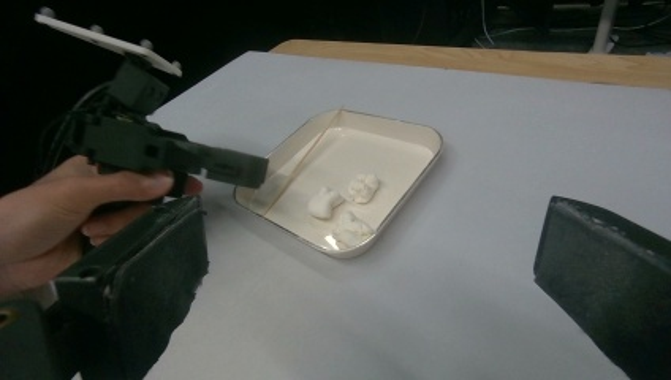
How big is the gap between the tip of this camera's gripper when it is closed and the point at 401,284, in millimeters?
127

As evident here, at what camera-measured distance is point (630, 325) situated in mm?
66

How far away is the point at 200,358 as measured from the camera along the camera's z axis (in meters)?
0.22

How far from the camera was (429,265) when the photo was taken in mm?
226

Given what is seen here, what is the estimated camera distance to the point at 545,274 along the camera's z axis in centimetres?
8.5

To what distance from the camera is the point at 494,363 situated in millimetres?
176

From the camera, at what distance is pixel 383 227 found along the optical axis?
9.53 inches

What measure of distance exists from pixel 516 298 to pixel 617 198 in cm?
10.3

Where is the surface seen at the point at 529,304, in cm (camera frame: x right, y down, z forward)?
(10.9, 6.5, 19.2)

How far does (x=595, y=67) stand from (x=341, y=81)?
283 millimetres

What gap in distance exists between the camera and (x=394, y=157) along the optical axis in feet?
1.02

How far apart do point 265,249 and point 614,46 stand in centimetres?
178.7

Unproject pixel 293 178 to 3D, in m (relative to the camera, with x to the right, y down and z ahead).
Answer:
(-0.039, -0.011, 0.329)

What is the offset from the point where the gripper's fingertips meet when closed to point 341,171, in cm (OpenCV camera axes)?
(-0.3, -2.3, 20.5)

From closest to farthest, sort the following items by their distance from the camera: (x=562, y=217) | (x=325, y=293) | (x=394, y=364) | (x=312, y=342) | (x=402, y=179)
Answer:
(x=562, y=217) < (x=394, y=364) < (x=312, y=342) < (x=325, y=293) < (x=402, y=179)

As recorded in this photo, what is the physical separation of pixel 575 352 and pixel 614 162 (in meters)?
0.15

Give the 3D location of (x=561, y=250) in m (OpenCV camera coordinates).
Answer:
(0.053, 0.014, 0.080)

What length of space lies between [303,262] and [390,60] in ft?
1.19

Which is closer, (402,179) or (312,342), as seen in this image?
(312,342)

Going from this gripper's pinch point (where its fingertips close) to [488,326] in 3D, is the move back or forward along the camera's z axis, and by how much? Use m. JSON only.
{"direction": "forward", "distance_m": 0.077}

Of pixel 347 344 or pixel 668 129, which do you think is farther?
pixel 668 129

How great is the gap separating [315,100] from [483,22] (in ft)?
5.33

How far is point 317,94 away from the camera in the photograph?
446mm

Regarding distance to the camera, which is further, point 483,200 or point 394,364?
point 483,200

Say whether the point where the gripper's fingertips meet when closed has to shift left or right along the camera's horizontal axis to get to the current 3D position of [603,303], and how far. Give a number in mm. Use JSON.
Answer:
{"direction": "right", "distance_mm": 47}

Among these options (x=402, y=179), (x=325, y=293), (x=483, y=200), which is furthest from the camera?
(x=402, y=179)

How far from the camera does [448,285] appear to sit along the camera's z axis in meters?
0.21
